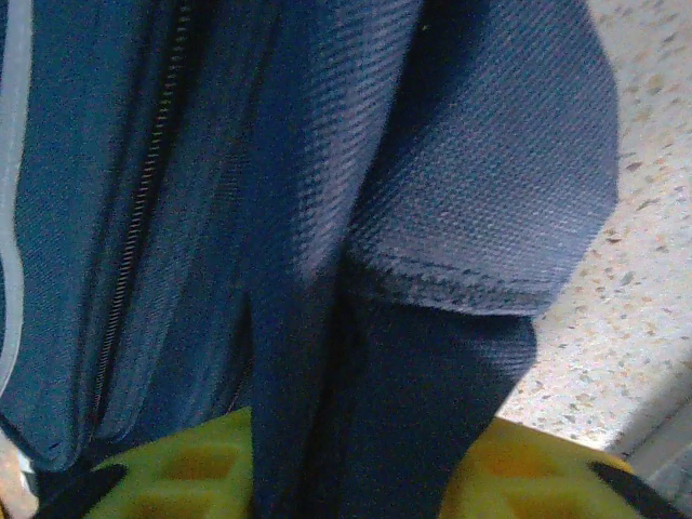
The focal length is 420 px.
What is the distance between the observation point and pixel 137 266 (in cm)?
12.8

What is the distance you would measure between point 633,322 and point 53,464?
0.758ft

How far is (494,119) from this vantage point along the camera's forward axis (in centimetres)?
6.8

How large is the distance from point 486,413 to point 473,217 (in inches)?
1.25

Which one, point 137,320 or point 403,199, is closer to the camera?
point 403,199

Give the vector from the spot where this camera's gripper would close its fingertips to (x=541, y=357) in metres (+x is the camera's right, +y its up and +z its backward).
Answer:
(0.067, 0.002, -0.055)

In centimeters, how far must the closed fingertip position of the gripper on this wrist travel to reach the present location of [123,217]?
8.2

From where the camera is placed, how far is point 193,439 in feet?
0.236

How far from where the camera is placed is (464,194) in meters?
0.067

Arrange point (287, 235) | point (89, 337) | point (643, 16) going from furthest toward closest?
point (89, 337)
point (643, 16)
point (287, 235)

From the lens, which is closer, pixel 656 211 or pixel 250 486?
pixel 250 486

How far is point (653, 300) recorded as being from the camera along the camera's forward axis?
0.128m

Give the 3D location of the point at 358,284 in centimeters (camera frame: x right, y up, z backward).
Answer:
(0.2, -0.3, -6.4)

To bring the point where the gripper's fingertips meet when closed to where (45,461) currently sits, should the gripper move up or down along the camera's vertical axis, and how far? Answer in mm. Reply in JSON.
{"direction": "down", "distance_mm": 50}

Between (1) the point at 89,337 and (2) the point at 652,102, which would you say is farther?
(1) the point at 89,337

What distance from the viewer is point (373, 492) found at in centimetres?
6.1

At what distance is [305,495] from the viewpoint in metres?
0.066

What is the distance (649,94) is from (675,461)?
4.20 inches

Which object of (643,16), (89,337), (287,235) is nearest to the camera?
(287,235)

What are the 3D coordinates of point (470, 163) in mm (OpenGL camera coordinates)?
(20, 16, -67)

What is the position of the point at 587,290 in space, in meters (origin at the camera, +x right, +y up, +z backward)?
(0.078, -0.009, -0.136)

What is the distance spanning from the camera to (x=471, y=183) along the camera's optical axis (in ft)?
0.222

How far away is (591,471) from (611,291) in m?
0.090

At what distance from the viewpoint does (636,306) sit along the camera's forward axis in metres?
0.131

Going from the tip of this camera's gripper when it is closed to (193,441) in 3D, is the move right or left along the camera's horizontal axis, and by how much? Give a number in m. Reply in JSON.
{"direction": "left", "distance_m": 0.028}

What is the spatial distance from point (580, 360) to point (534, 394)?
0.021 meters
